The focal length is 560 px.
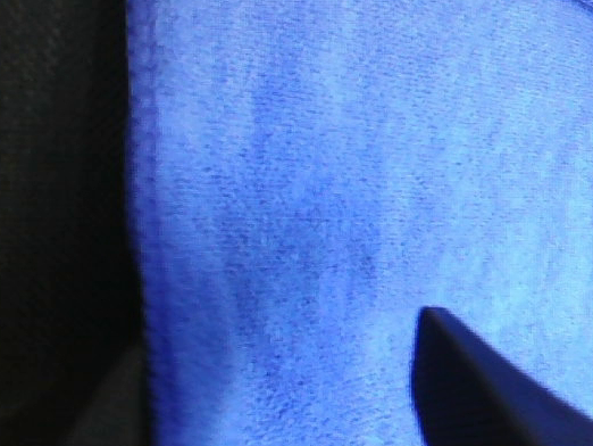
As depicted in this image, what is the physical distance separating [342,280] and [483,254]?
0.051 m

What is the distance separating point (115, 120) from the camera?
102mm

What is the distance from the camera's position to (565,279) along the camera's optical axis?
193 mm

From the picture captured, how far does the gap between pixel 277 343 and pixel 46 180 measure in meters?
0.063

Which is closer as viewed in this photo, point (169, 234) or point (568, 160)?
point (169, 234)

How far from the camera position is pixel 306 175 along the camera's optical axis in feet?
0.412

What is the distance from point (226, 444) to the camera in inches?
4.94

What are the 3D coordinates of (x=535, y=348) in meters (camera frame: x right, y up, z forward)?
(0.079, -0.041, 0.190)

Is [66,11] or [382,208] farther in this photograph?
[382,208]

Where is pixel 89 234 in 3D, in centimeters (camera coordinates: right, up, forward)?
(-3.8, -0.2, 10.4)

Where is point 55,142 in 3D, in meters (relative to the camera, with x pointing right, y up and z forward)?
(-0.042, 0.014, 0.097)

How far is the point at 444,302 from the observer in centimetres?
16.0

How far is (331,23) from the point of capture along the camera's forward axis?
0.122 metres

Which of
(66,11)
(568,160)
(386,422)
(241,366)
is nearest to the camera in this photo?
(66,11)

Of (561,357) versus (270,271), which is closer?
(270,271)

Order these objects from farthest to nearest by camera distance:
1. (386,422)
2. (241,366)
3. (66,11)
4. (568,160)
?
(568,160) > (386,422) > (241,366) > (66,11)

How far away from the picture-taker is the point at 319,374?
5.55 inches

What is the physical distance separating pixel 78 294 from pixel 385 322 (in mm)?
79

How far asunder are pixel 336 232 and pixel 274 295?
0.021 meters

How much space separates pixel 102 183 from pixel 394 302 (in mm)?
82

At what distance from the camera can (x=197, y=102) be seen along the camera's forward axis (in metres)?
0.108

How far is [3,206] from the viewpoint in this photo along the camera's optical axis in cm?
9.5
